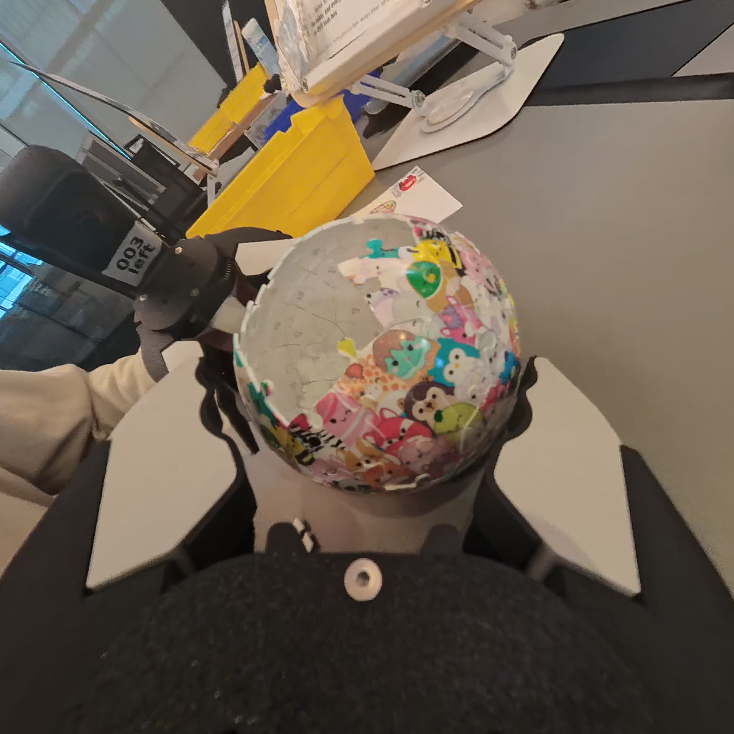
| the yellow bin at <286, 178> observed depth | 15.5 inches |
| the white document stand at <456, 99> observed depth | 15.8 inches |
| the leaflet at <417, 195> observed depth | 14.2 inches |
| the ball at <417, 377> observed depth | 3.8 inches |
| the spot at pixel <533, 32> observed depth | 16.0 inches |
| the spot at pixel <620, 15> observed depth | 12.2 inches |
